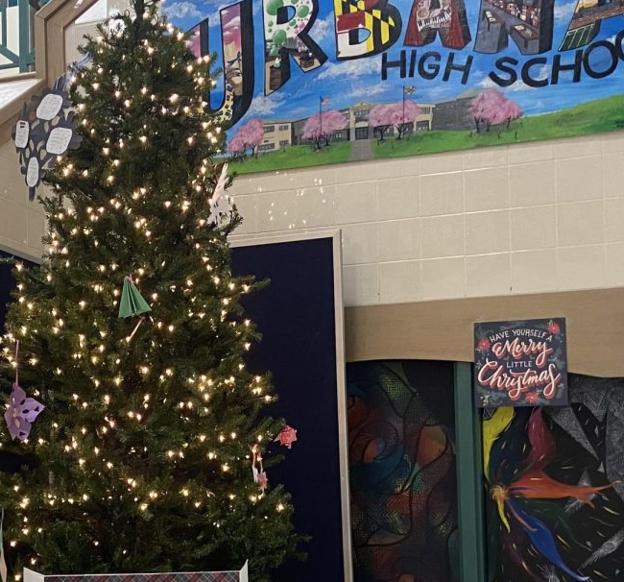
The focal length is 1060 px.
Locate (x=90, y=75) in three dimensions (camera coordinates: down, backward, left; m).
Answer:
(-0.74, -3.75, 0.77)

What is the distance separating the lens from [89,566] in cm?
339

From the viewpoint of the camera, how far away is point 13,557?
4005mm

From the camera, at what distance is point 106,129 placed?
369 centimetres

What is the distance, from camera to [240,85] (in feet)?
15.8

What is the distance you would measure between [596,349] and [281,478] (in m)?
1.35

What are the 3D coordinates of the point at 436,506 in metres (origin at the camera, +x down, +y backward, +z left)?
(0.90, -4.36, -0.52)

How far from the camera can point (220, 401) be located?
11.9ft

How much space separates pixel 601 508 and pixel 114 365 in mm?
2030

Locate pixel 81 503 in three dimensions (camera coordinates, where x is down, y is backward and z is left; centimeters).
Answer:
(69, -340, 75)

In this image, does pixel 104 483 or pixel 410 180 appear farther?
pixel 410 180

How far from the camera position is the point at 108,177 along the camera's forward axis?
11.9 feet

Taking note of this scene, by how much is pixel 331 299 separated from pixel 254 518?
3.72 ft

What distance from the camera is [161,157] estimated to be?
12.1 feet

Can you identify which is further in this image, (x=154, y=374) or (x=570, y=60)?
(x=570, y=60)

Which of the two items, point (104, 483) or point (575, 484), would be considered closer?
point (104, 483)

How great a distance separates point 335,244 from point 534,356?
3.01ft

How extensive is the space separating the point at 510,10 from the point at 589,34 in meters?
0.34

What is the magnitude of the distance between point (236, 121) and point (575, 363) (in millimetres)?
1840

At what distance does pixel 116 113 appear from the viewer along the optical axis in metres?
3.72

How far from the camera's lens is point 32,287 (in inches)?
149
